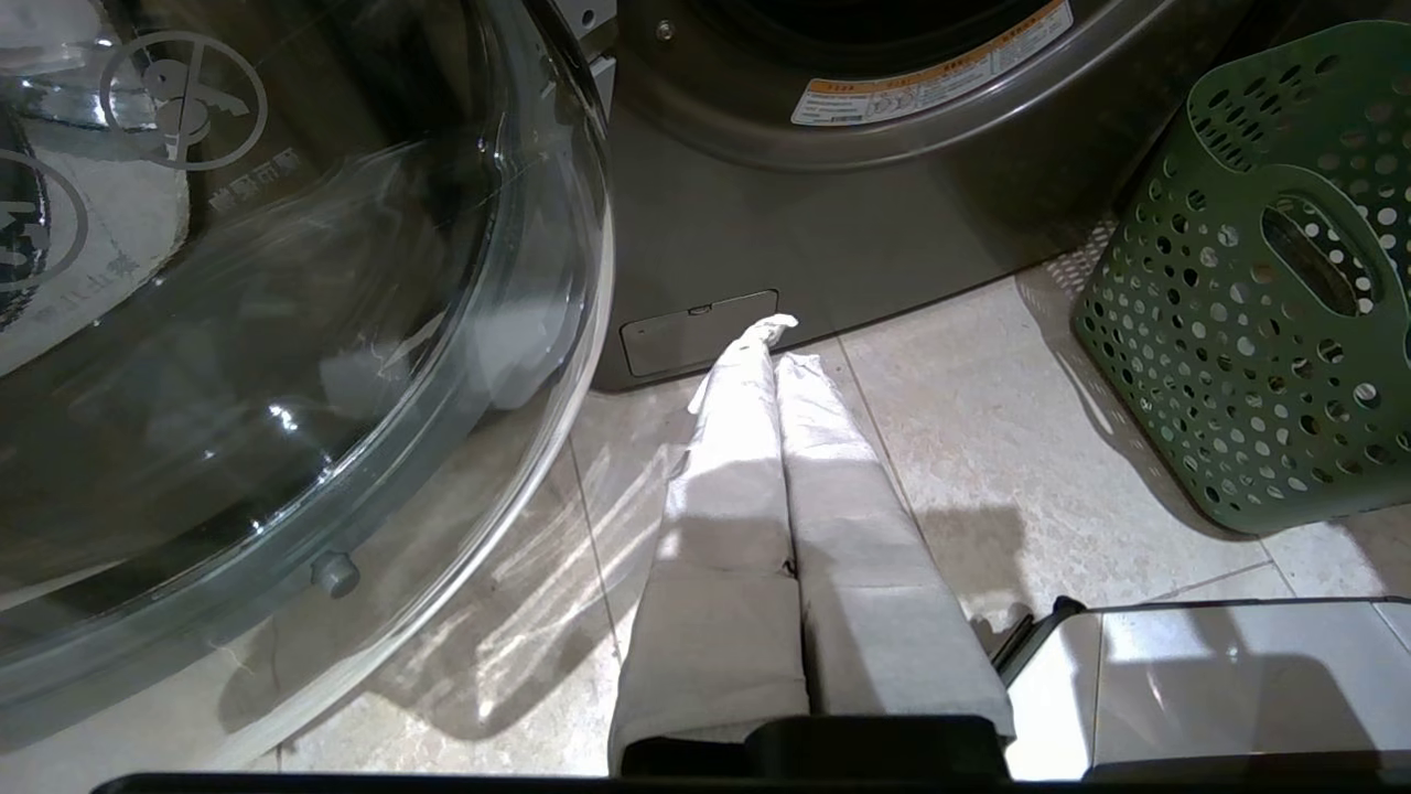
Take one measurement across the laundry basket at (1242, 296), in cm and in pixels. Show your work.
Real size ≈ 44.7 cm
Opposite edges: (1242, 60), (1242, 530)
Size in pixels = 530 − 60 = 470 px
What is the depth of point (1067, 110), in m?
0.657
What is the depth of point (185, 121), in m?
0.396
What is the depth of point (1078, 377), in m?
0.855
